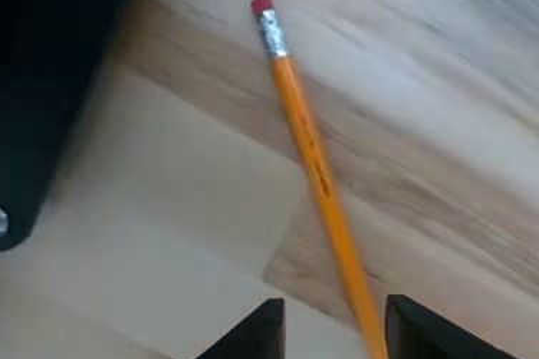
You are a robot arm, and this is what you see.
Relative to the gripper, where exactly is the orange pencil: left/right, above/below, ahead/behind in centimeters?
Left by 0.8 cm, up by 4.3 cm and forward by 6.4 cm.
